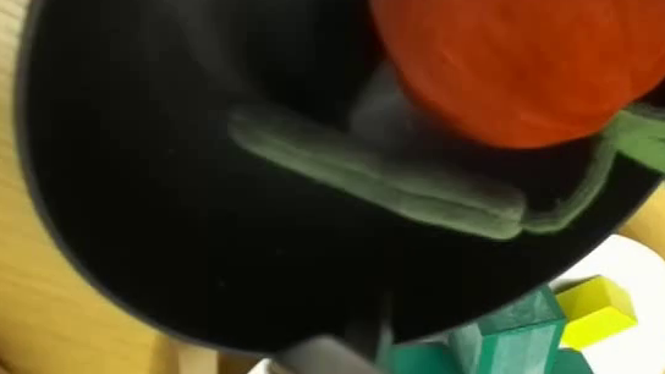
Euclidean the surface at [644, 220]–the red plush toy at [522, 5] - 19.4 centimeters.
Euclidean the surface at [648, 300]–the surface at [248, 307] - 21.4 centimeters.
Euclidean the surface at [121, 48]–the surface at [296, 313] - 8.8 centimeters.
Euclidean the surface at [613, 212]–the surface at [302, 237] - 9.4 centimeters.
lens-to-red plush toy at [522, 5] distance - 19.6 centimeters.
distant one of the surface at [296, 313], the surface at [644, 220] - The surface at [644, 220].
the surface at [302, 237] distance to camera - 27.9 centimeters.
